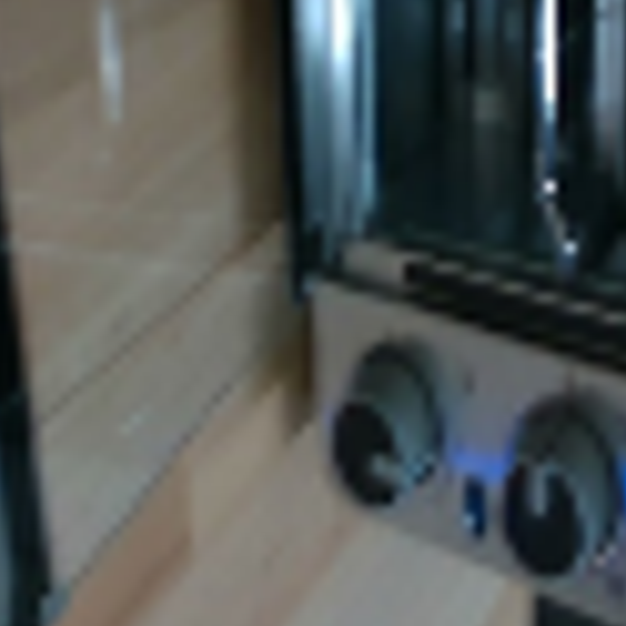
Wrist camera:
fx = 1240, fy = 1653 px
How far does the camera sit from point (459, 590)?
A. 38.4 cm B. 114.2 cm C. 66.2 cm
C. 66.2 cm
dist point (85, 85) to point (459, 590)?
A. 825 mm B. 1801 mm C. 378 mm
C. 378 mm
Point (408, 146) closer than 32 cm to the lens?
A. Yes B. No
B. No
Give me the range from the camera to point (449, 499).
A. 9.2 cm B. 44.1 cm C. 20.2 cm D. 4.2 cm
B. 44.1 cm
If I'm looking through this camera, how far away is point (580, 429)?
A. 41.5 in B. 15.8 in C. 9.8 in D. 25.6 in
B. 15.8 in
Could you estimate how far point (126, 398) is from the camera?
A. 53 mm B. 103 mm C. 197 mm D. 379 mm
D. 379 mm
